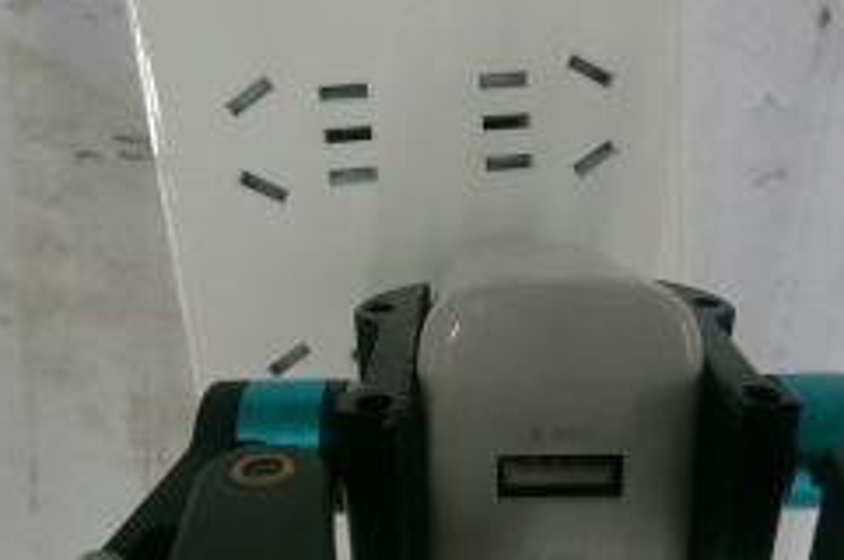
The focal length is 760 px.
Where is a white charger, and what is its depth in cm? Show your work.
Pixel: (562, 344)
Edge pixels: (432, 479), (691, 479)
Size in the image = 691 - 432 = 259 px
Real size ≈ 3.0 cm
Depth = focal length × real size / size in the image = 760 × 3.0 / 259 = 8.8 cm
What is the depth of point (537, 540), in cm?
8.8
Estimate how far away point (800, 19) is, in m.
0.152
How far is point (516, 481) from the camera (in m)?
0.086
